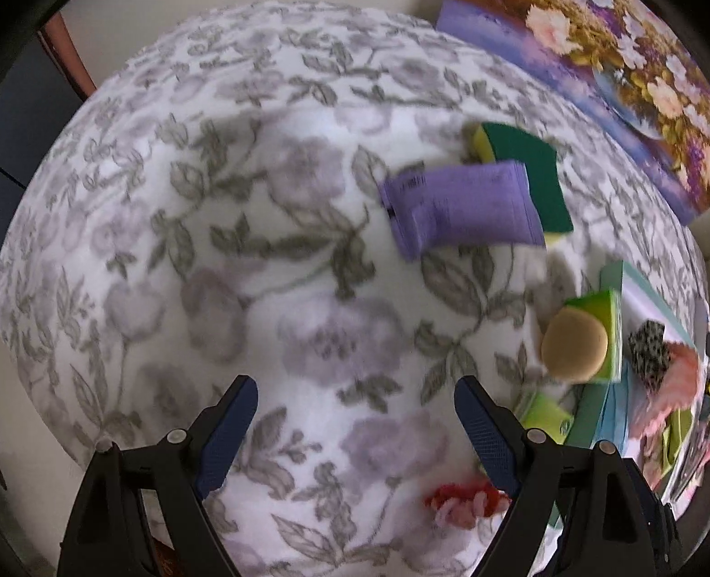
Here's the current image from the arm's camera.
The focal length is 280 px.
How far does point (400, 148) sit from point (446, 466)?
a. 113 mm
b. 161 mm
c. 230 mm
c. 230 mm
Which is further into the scene, point (173, 384) or point (400, 148)?
a. point (400, 148)
b. point (173, 384)
a. point (400, 148)
Estimate the distance from the camera to point (453, 370).
a. 162 mm
b. 68 mm
c. 105 mm
d. 44 mm
a. 162 mm
For point (446, 466) and point (451, 101), which is farther from the camera?
a. point (446, 466)
b. point (451, 101)
b. point (451, 101)
Quick one: depth of point (526, 161)?
a. 311 mm
b. 93 mm
c. 170 mm
c. 170 mm
What distance separates point (330, 223) from the camera?
a. 179 mm
b. 848 mm
c. 390 mm
a. 179 mm
how far between point (173, 384) and point (526, 161)
a. 520 mm
b. 298 mm
b. 298 mm
